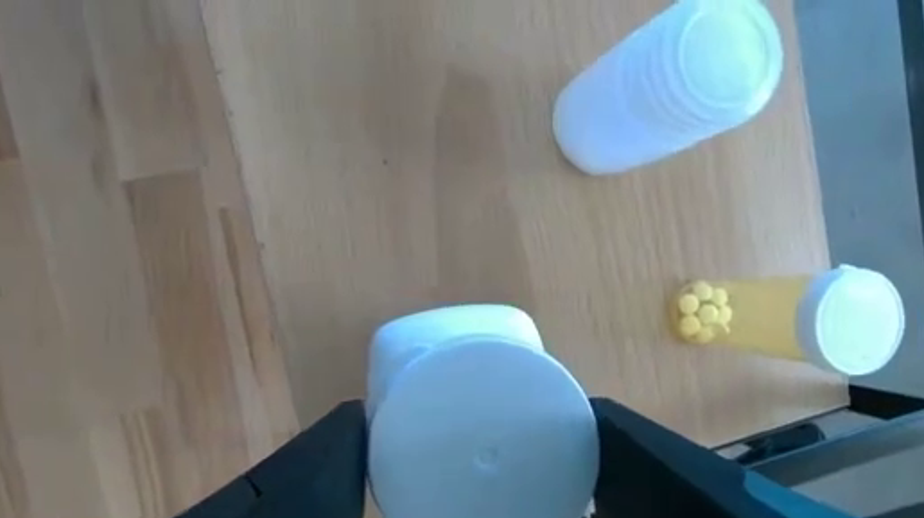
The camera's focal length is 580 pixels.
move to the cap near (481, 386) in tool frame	Left: 0.1in, up: 0.5in, back: 0.4in
